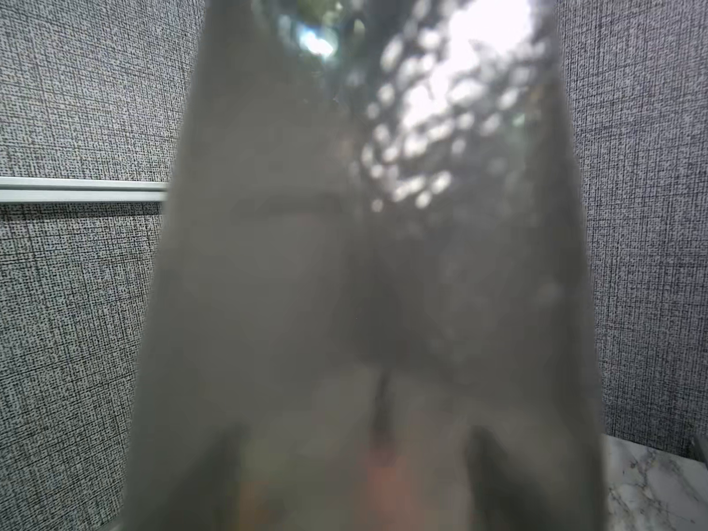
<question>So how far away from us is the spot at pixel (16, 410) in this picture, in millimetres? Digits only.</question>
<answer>366</answer>
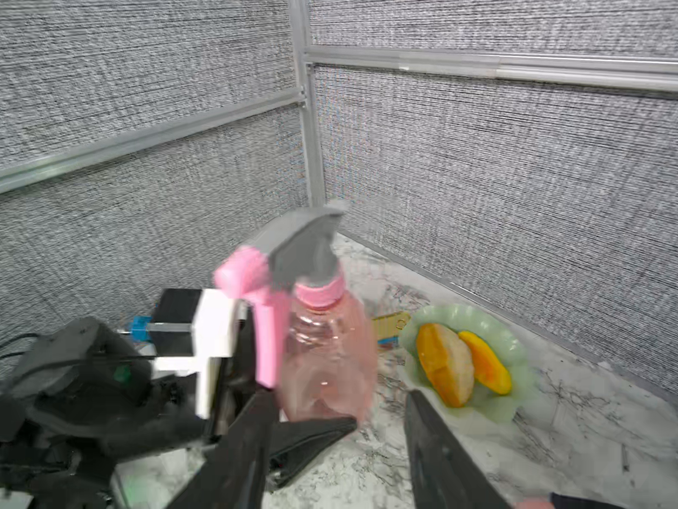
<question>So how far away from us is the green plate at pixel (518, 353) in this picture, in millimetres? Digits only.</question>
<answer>533</answer>
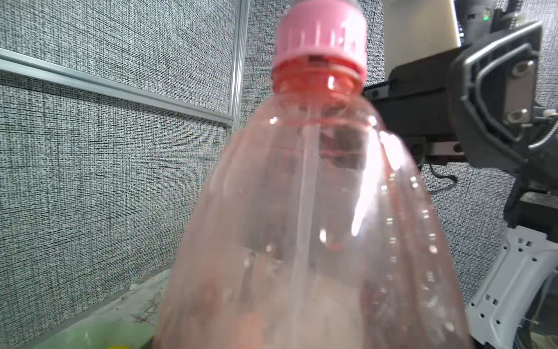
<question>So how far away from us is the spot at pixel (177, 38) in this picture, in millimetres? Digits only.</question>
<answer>531</answer>
